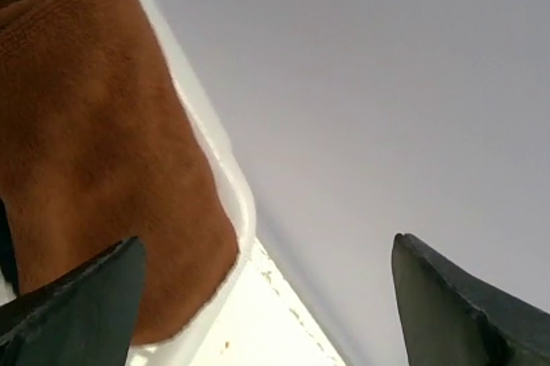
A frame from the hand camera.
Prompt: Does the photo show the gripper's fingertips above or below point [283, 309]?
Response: above

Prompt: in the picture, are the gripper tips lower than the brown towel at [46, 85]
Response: yep

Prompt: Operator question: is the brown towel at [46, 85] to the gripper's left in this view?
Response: yep

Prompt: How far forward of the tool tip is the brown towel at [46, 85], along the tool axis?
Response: 43 mm

